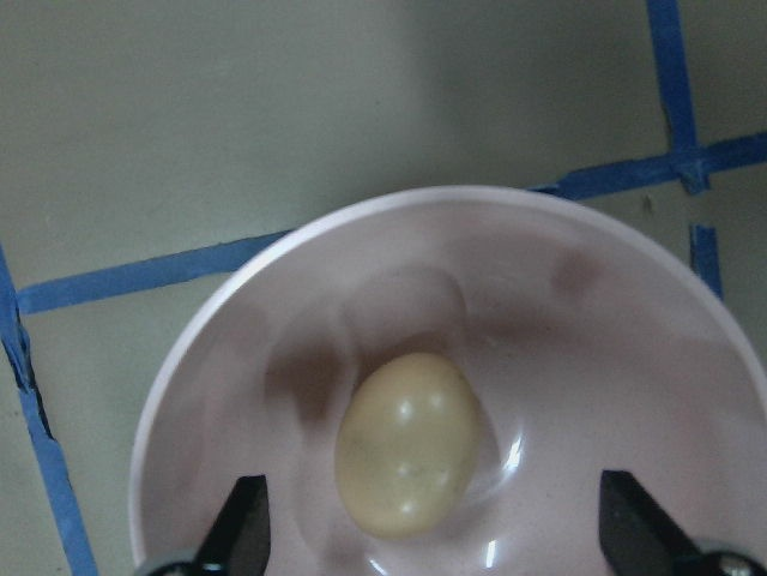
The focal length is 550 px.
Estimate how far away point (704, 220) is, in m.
0.18
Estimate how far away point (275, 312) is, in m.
0.15
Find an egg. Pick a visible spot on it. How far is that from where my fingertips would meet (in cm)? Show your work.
Where the fingertips would meet: at (429, 489), depth ≈ 16.0 cm
Egg: at (409, 432), depth ≈ 16.4 cm
Ahead = object depth − fingertip depth = 16.4 − 16.0 = 0.4 cm
Right of the fingertips ≈ -0.6 cm
Down from the fingertips ≈ -1.5 cm
Total distance = √(ahead² + right² + down²) = √(0.4² + (-0.6)² + (-1.5)²) = 1.7 cm
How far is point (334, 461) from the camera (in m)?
0.17
